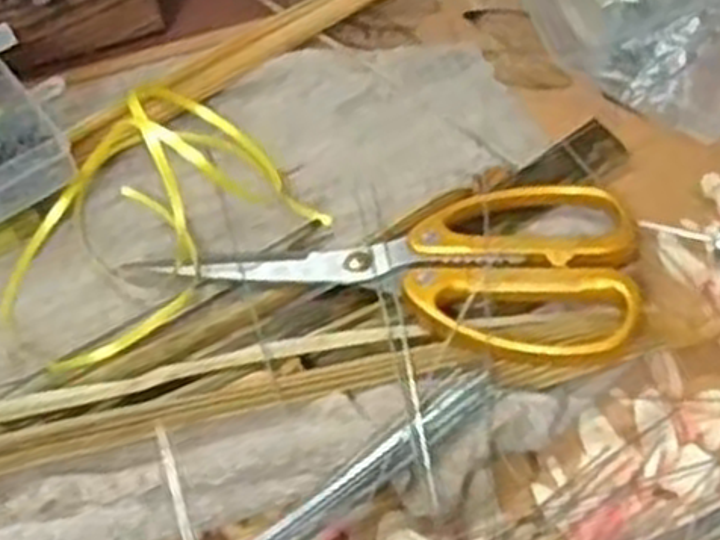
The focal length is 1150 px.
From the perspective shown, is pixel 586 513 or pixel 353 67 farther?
pixel 353 67

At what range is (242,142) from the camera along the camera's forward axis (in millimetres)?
467

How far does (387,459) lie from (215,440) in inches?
2.19

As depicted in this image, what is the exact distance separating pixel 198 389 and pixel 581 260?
0.457 feet

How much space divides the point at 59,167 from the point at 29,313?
5.7 centimetres

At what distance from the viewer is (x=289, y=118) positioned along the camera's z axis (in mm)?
477

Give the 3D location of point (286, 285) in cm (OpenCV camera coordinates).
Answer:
(-2.7, 0.5, 42.0)

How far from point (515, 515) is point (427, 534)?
0.029 metres

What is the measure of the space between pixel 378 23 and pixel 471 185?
0.108 meters

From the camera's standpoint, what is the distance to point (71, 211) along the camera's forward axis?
0.446 meters

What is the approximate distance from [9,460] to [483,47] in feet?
0.860

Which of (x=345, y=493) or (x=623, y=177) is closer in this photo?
(x=345, y=493)

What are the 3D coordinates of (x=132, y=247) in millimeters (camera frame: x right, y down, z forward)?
(-88, -9, 442)

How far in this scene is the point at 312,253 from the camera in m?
0.426

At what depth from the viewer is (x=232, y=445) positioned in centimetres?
37.4

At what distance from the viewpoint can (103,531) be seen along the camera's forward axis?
36.5 centimetres

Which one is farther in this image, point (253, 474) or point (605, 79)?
point (605, 79)

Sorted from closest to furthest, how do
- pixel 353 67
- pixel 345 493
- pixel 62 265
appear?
pixel 345 493, pixel 62 265, pixel 353 67

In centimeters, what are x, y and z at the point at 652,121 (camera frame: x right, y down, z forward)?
(11.8, -6.0, 46.2)

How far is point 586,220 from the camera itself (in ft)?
1.434

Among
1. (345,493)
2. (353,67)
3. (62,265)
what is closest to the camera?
(345,493)

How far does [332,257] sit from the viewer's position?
0.422 meters

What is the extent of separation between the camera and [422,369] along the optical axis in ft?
1.262
